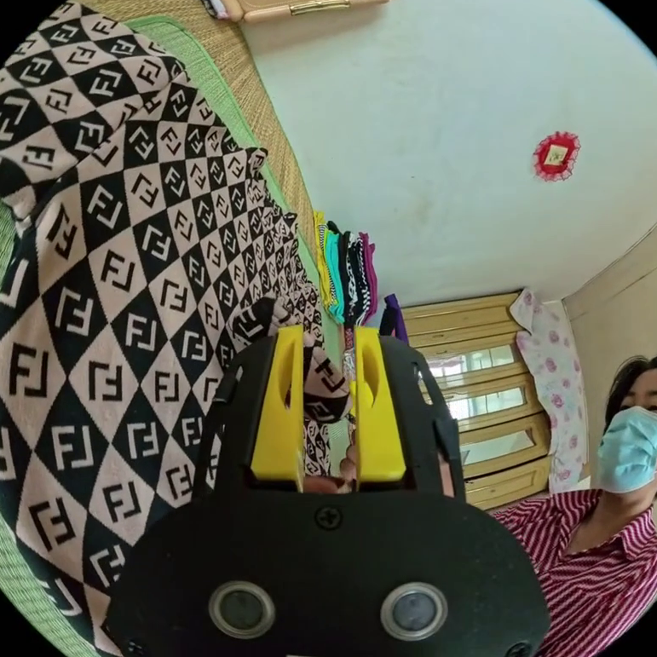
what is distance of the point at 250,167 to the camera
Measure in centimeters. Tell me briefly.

From where the picture was taken, the point at 250,167 is about 28.6 cm away.

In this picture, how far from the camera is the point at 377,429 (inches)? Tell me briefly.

From where the picture was taken, the point at 377,429 is about 2.9 in away.

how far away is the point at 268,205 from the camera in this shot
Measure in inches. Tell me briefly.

The range from the camera to the point at 268,205 is 14.6 in.

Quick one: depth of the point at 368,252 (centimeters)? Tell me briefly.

The point at 368,252 lies at roughly 87.1 cm from the camera.

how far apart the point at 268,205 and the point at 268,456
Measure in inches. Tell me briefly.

The point at 268,456 lies at a distance from the point at 268,205 of about 15.8 in.

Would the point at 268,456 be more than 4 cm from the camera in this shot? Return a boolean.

True

